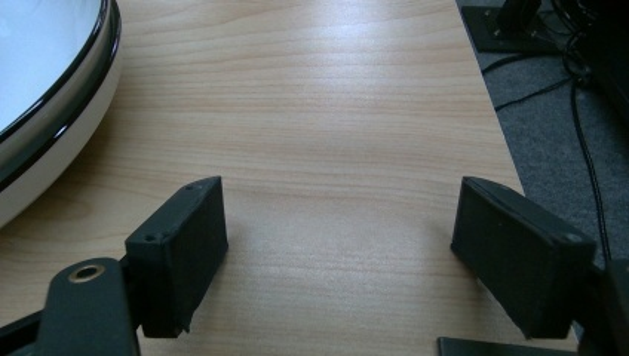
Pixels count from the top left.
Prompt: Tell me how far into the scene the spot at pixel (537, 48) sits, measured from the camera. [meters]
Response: 1.251 meters

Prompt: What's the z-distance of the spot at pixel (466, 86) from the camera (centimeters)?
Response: 14.6 centimeters

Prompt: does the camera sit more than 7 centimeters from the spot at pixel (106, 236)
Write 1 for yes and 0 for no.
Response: 1

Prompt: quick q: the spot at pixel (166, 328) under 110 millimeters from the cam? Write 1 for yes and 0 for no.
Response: 1

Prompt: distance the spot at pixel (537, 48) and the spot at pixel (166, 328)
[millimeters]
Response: 1586 millimeters

